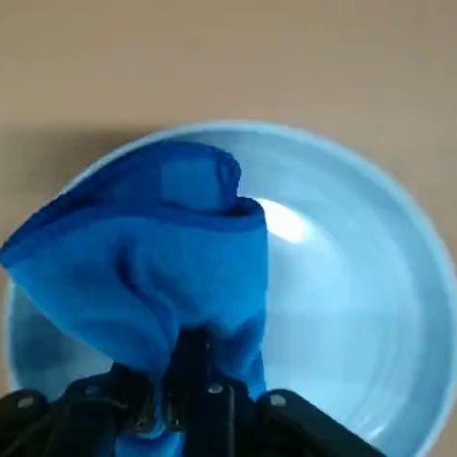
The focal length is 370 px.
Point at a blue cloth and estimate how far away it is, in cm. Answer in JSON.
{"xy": [149, 251], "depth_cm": 13.7}
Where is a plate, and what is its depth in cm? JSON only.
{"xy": [365, 335], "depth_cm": 17.3}
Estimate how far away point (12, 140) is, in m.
0.173
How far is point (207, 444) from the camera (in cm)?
7.6
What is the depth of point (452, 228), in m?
0.170
